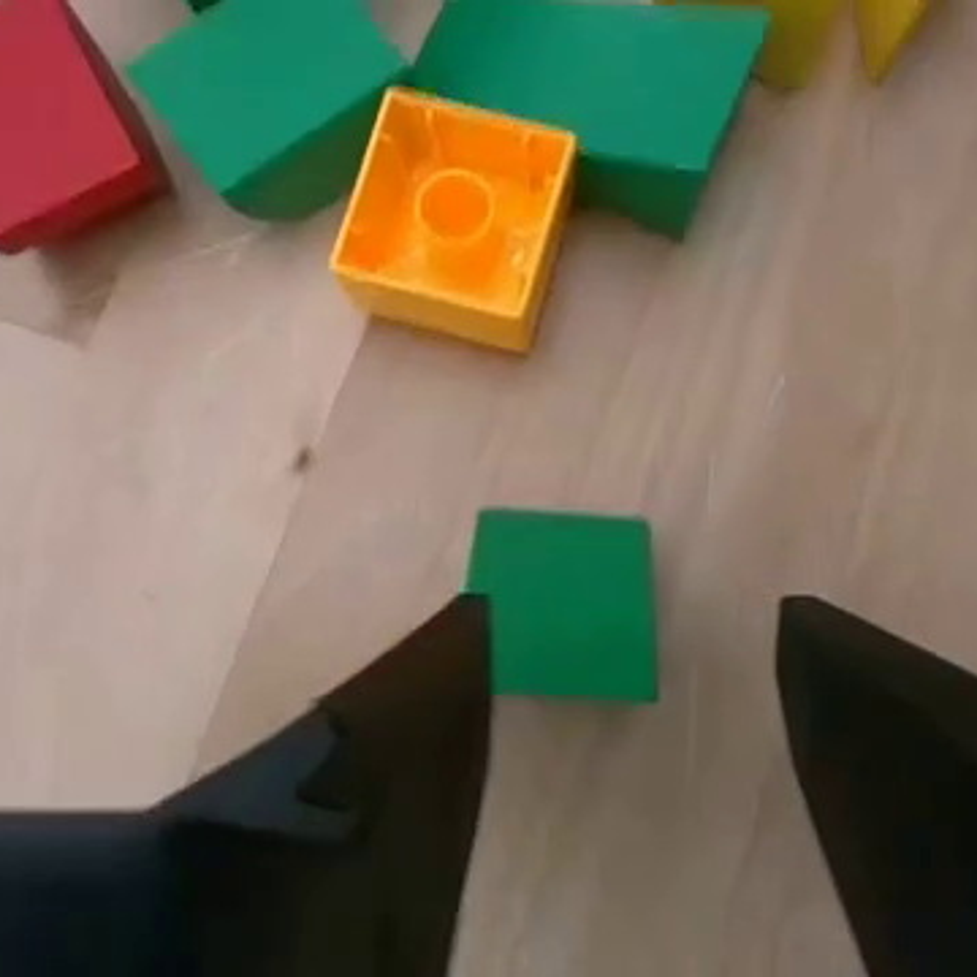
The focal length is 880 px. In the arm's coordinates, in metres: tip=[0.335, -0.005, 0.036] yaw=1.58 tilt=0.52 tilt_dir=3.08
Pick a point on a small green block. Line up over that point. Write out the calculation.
Small green block: at (565, 603)
Spot straight below the gripper: (617, 650)
Gap right in the picture ≈ -0.008 m
Gap up in the picture ≈ 0.007 m
Picture right, in the arm's axes = (cos(yaw), sin(yaw)) = (cos(1.58), sin(1.58)) = (-0.009, 1.000)
Picture up, in the arm's axes = (-sin(yaw), cos(yaw)) = (-1.000, -0.009)
Move = gap right × picture right + gap up × picture up = -0.008 × (-0.009, 1.000) + 0.007 × (-1.000, -0.009) = (-0.007, -0.008) m
Target = tip + move = (0.335, -0.005) + (-0.007, -0.008) = (0.328, -0.013) m
Distance to move = √((-0.007)² + (-0.008)²) = 0.011 m
Already lined up (within 0.02 m)? 0.011 < 0.02, so yes
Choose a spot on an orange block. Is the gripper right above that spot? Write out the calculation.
Orange block: at (460, 218)
Spot straight below the gripper: (617, 650)
Gap right in the picture ≈ -0.025 m
Gap up in the picture ≈ 0.070 m
Picture right, in the arm's axes = (cos(yaw), sin(yaw)) = (cos(1.58), sin(1.58)) = (-0.009, 1.000)
Picture up, in the arm's axes = (-sin(yaw), cos(yaw)) = (-1.000, -0.009)
Move = gap right × picture right + gap up × picture up = -0.025 × (-0.009, 1.000) + 0.070 × (-1.000, -0.009) = (-0.070, -0.026) m
Target = tip + move = (0.335, -0.005) + (-0.070, -0.026) = (0.265, -0.031) m
Distance to move = √((-0.070)² + (-0.026)²) = 0.075 m
Lined up (within 0.02 m)? 0.075 ≥ 0.02, so no
